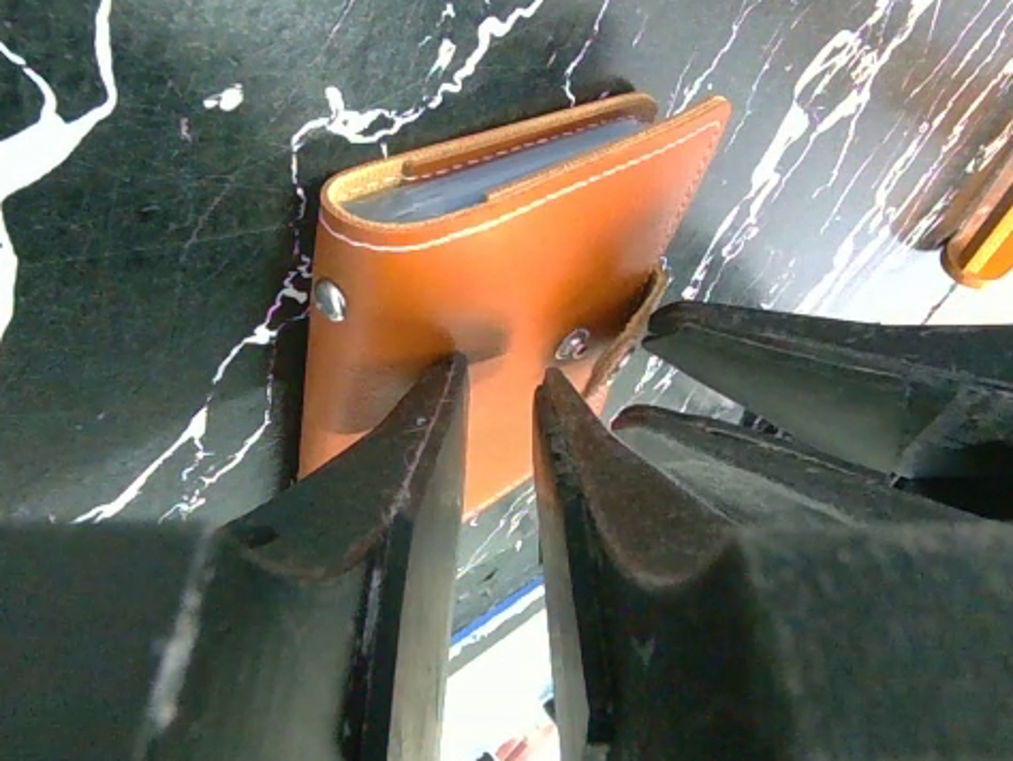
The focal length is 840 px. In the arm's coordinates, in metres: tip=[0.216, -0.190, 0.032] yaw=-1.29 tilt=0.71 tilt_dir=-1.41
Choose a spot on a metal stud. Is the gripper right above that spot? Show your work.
Metal stud: at (330, 296)
Going straight down, the gripper lands at: (486, 365)
Error right in the picture ≈ -0.021 m
Error up in the picture ≈ 0.033 m
Picture right, in the arm's axes = (cos(yaw), sin(yaw)) = (cos(-1.29), sin(-1.29)) = (0.277, -0.961)
Picture up, in the arm's axes = (-sin(yaw), cos(yaw)) = (0.961, 0.277)
Move = error right × picture right + error up × picture up = -0.021 × (0.277, -0.961) + 0.033 × (0.961, 0.277) = (0.026, 0.029) m
Goal = tip + move = (0.216, -0.190) + (0.026, 0.029) = (0.242, -0.161) m
Distance to move = √(0.026² + 0.029²) = 0.039 m
Lined up (within 0.02 m)? 0.039 ≥ 0.02, so no
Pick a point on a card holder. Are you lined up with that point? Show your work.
Card holder: at (524, 268)
Going straight down, the gripper lands at: (486, 365)
Error right in the picture ≈ 0.008 m
Error up in the picture ≈ 0.024 m
Picture right, in the arm's axes = (cos(yaw), sin(yaw)) = (cos(-1.29), sin(-1.29)) = (0.277, -0.961)
Picture up, in the arm's axes = (-sin(yaw), cos(yaw)) = (0.961, 0.277)
Move = error right × picture right + error up × picture up = 0.008 × (0.277, -0.961) + 0.024 × (0.961, 0.277) = (0.025, -0.001) m
Goal = tip + move = (0.216, -0.190) + (0.025, -0.001) = (0.241, -0.191) m
Distance to move = √(0.025² + (-0.001)²) = 0.025 m
Lined up (within 0.02 m)? 0.025 ≥ 0.02, so no
